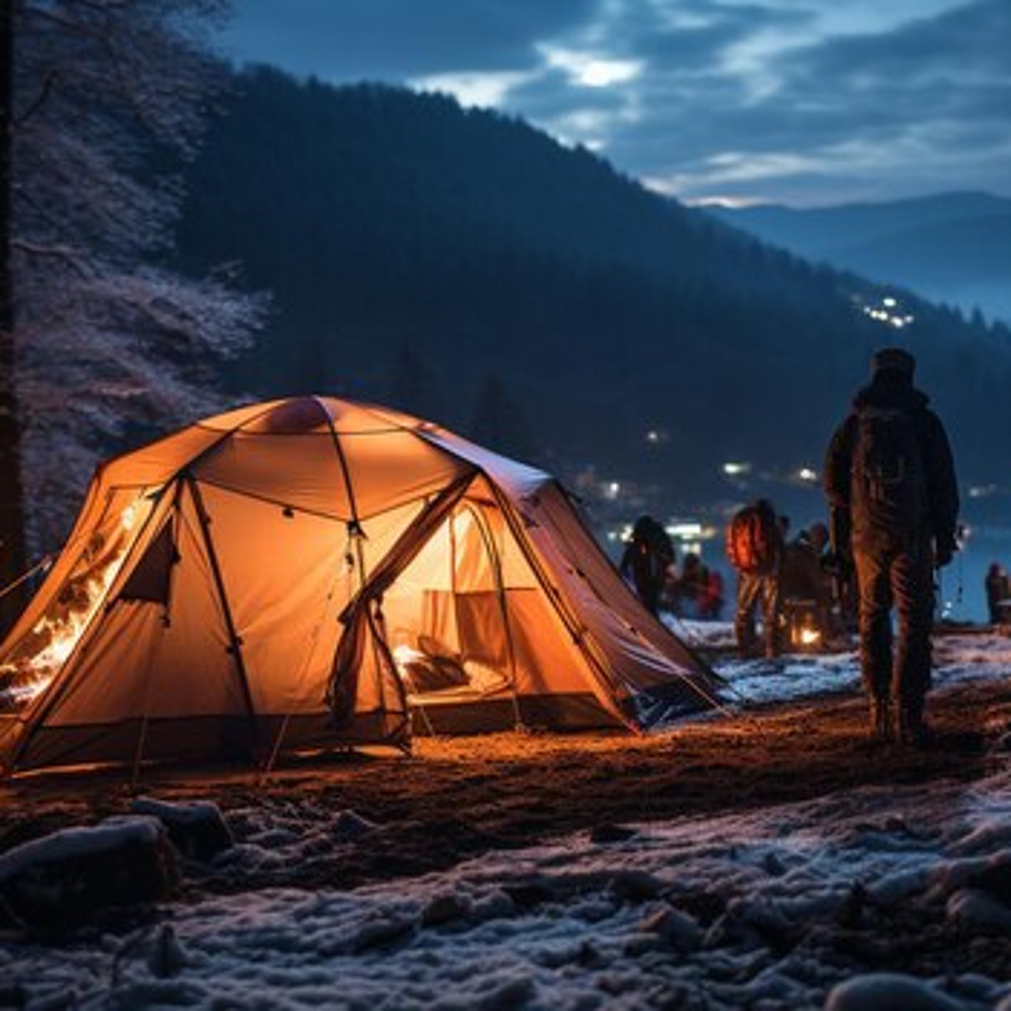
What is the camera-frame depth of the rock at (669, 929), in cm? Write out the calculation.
Opposite edges: (650, 912), (700, 947)
Real size parallel to the image plane ≈ 22.3 cm
Size in pixels = √((700 − 650)² + (947 − 912)²) = 61 px
Focal length ≈ 1320 px
Depth = focal length × real size / size in pixels = 1320 × 22.3 / 61 = 482.6 cm
